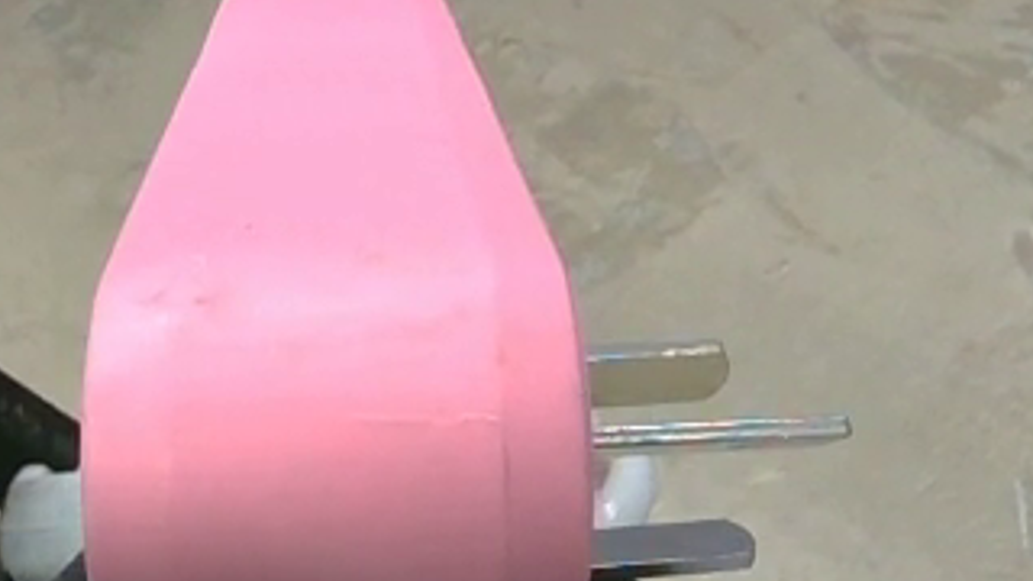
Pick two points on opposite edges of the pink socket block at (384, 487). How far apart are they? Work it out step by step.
Real size ≈ 2.9 cm
Endpoints: (82, 487), (592, 487)
Size in the image = 592 − 82 = 510 px
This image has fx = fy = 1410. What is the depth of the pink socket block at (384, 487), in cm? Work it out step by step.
Depth = focal length × real size / size in the image = 1410 × 2.9 / 510 = 8.0 cm
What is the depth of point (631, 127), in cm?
47.7
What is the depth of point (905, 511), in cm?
35.4
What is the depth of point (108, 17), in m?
0.63
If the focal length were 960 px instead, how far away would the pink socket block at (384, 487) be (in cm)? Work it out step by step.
Depth = focal length × real size / size in the image = 960 × 2.9 / 510 = 5.5 cm
